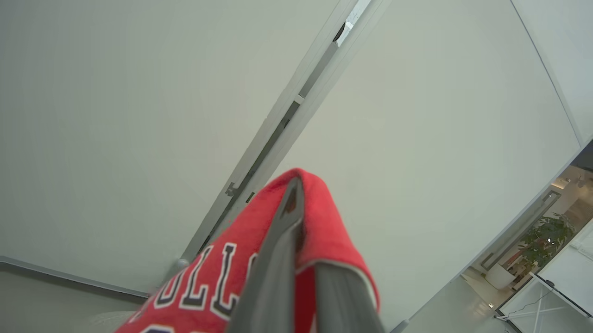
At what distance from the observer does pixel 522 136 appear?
2.349ft

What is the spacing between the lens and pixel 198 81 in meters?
0.452

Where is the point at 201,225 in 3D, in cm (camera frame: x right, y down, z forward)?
(-24.7, 15.5, 59.4)

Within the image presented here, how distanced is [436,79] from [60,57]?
31.17 inches

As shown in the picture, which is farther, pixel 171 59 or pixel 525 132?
pixel 525 132

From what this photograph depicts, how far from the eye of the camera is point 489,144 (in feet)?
2.265

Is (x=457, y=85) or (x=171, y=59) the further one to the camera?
(x=457, y=85)

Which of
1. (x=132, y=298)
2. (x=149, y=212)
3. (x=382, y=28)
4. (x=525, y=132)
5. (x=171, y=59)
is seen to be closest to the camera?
(x=171, y=59)

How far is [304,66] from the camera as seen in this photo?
0.486 metres

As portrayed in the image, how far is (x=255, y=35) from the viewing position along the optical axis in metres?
0.437

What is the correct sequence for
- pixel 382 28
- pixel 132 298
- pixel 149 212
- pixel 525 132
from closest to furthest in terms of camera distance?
1. pixel 382 28
2. pixel 149 212
3. pixel 132 298
4. pixel 525 132

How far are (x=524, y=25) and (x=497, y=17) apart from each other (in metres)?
0.134

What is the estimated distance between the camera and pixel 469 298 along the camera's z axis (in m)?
2.776

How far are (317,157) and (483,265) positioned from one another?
186.79 inches

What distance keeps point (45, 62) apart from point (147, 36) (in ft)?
0.618

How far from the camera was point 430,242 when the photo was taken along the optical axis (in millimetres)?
826

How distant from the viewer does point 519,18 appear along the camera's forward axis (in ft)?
1.790

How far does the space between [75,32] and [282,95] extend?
0.384 meters

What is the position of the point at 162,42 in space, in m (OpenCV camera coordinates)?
(-0.244, -0.227, 0.409)

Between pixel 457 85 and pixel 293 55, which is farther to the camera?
pixel 457 85

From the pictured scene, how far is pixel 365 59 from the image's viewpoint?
0.504m

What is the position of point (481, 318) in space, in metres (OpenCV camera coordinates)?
(2.093, 1.727, 2.453)

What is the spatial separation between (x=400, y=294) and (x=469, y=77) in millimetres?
835
